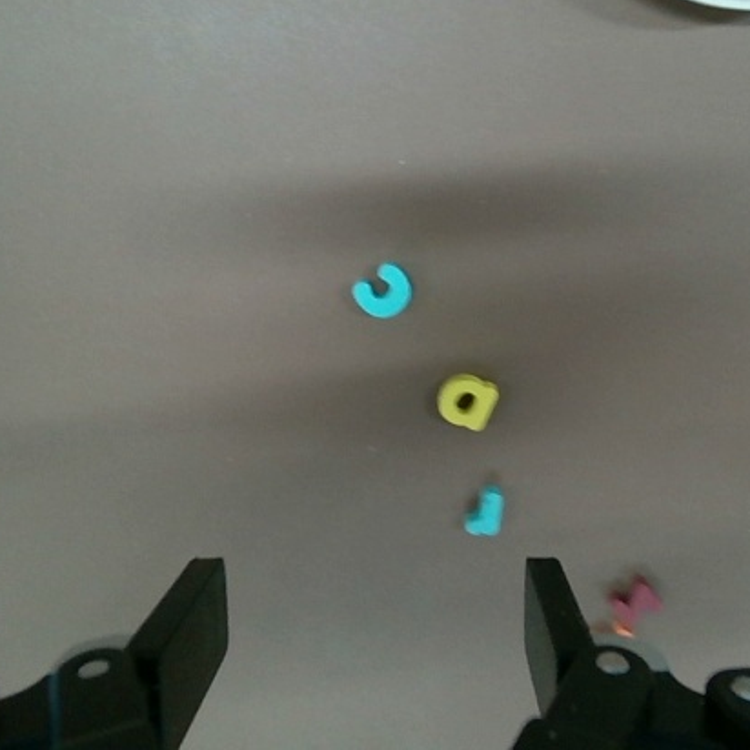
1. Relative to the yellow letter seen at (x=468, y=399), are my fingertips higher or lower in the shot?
lower
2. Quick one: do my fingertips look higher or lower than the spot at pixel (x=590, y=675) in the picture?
higher
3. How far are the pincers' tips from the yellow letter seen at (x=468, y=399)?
189 millimeters
